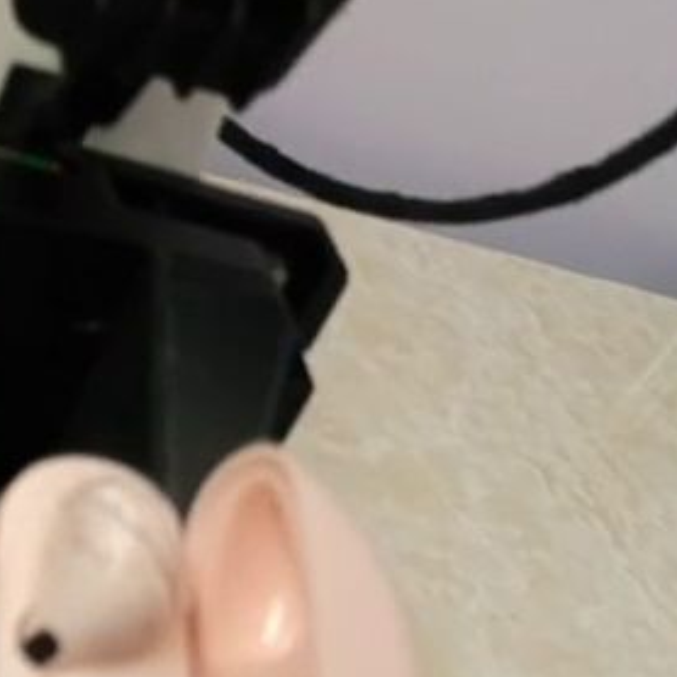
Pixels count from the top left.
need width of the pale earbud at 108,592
13 mm.
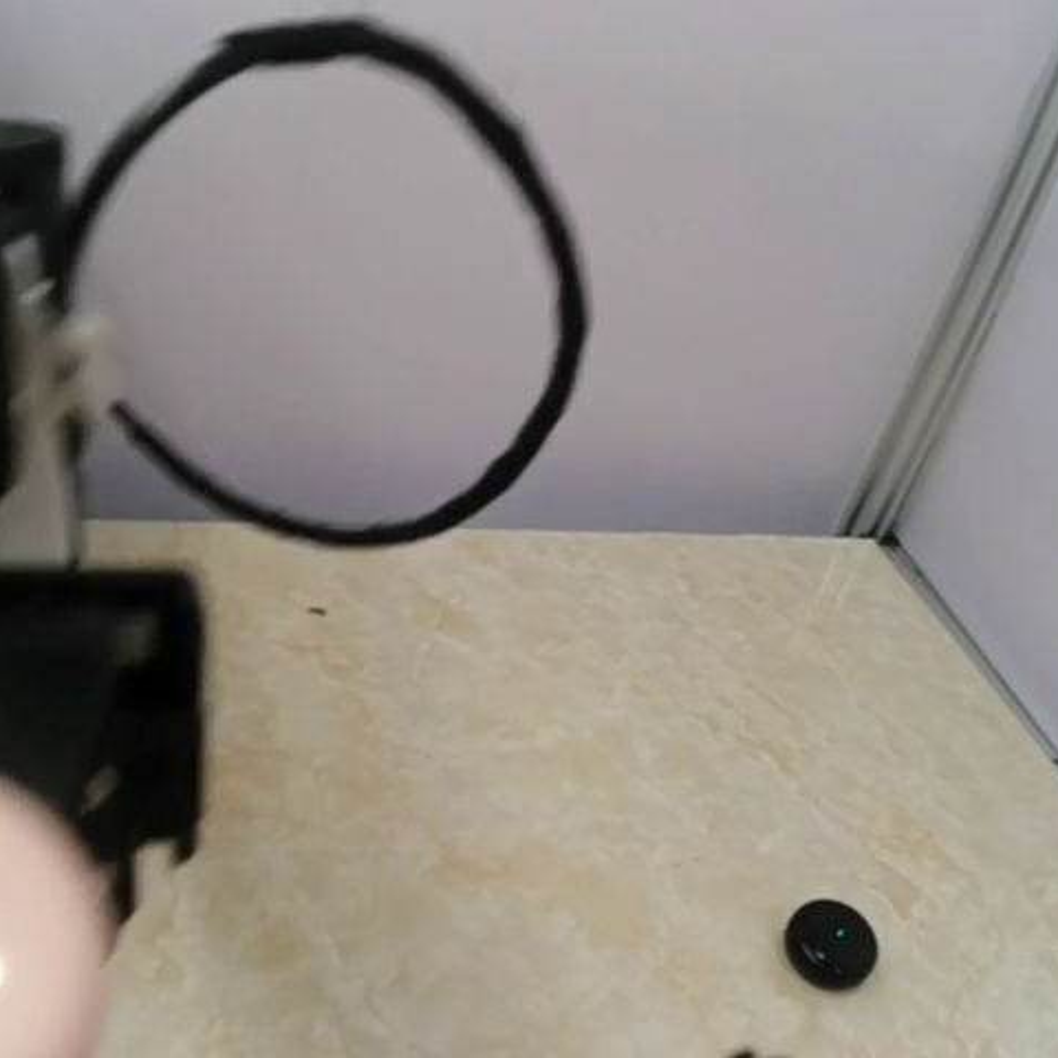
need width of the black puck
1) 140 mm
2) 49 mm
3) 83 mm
2
